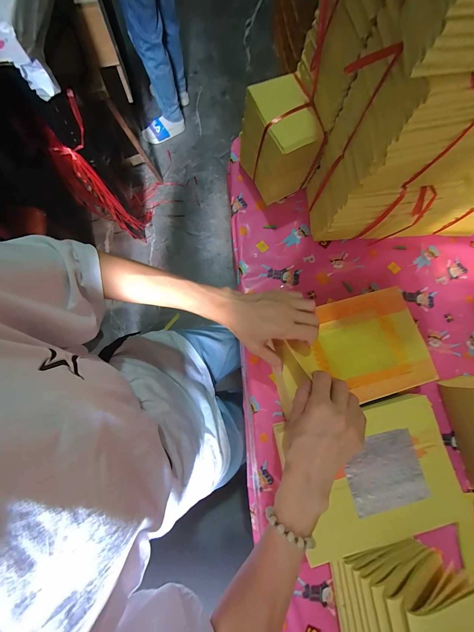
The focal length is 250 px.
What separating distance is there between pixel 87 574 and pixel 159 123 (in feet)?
5.479

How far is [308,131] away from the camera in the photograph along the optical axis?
375 millimetres

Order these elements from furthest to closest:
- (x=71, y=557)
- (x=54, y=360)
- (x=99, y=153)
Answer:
(x=99, y=153)
(x=54, y=360)
(x=71, y=557)

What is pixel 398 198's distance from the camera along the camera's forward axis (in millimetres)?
364

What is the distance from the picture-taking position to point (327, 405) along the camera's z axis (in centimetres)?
27.8

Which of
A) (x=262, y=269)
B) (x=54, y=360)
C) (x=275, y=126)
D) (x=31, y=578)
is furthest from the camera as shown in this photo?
(x=262, y=269)

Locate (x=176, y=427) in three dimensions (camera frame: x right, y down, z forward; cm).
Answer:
(-11.0, 20.1, 45.6)

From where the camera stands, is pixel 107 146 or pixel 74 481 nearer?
pixel 74 481

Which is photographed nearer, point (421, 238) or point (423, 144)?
point (423, 144)

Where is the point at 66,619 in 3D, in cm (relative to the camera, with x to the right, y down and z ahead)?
(-11.1, 19.7, 16.4)

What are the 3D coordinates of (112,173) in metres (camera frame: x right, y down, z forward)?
(-0.607, -0.691, 1.221)

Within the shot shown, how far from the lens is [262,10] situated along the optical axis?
1.466 m

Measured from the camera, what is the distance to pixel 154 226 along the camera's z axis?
1.298 metres

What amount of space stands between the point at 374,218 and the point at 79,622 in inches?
21.67

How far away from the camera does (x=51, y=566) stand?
0.163 metres

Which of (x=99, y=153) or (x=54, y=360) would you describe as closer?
(x=54, y=360)

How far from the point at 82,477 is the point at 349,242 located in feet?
1.741

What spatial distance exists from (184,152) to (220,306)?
4.585 ft

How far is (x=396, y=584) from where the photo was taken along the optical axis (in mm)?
302

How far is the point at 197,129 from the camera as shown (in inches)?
53.63

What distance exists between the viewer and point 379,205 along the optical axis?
377 millimetres

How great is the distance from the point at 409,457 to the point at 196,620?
0.326m

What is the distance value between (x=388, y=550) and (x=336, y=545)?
9.0 centimetres
